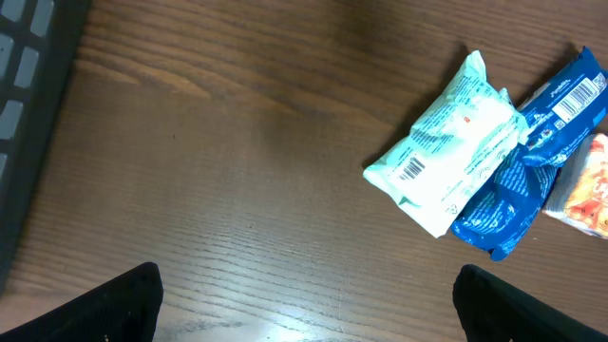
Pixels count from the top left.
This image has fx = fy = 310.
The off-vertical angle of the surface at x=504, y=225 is 67 degrees.
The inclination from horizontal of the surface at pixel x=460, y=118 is 16 degrees.
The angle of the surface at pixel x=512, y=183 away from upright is 81 degrees.
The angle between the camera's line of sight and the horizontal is 88 degrees.
